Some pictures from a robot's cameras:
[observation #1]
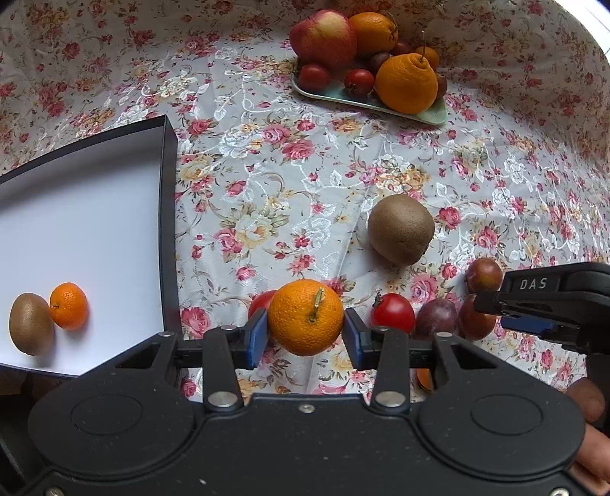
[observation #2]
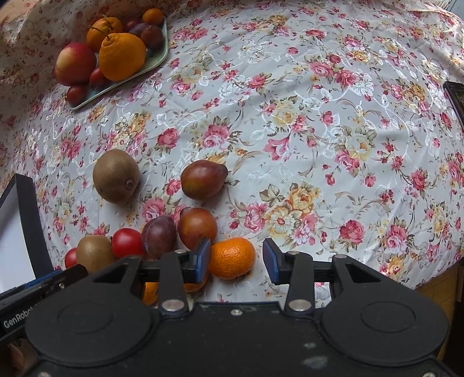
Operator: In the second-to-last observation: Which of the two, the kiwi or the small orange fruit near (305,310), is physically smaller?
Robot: the small orange fruit
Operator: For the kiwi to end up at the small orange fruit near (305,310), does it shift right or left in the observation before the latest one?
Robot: left
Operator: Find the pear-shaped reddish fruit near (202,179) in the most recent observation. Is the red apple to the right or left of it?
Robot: left
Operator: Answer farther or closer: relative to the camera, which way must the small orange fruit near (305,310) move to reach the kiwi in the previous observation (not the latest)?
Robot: farther
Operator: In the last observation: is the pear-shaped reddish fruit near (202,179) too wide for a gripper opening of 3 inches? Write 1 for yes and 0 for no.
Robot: 0
